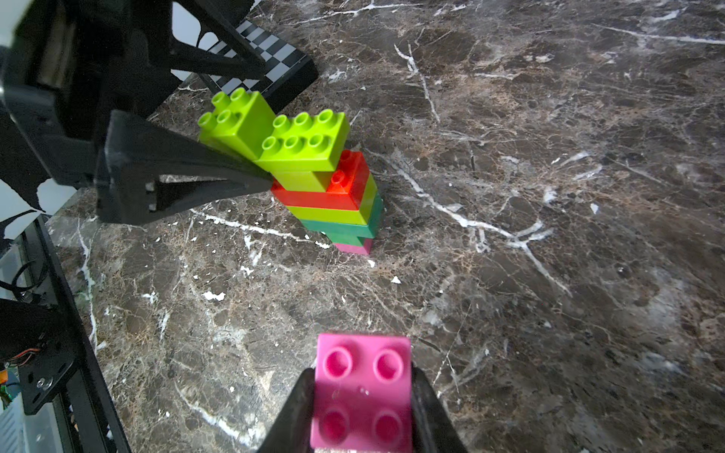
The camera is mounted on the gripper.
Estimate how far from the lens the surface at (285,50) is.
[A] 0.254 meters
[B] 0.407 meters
[B]

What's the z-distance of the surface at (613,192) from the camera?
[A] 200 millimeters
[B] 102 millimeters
[A]

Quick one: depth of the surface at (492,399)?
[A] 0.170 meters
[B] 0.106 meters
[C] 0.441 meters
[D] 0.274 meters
[A]

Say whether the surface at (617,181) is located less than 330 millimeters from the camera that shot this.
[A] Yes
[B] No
[A]

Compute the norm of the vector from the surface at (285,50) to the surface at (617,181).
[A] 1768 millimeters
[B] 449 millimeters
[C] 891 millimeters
[B]

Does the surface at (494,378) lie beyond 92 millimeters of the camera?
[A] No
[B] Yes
[B]

